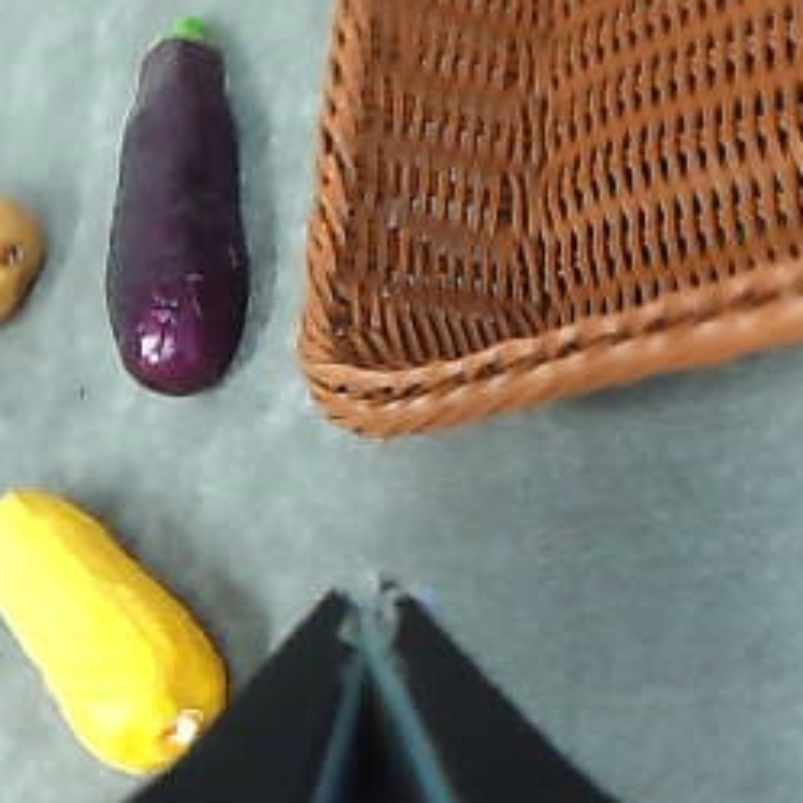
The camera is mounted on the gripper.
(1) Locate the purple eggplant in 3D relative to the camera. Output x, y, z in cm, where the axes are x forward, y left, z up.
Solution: (45.3, 6.5, 3.1)
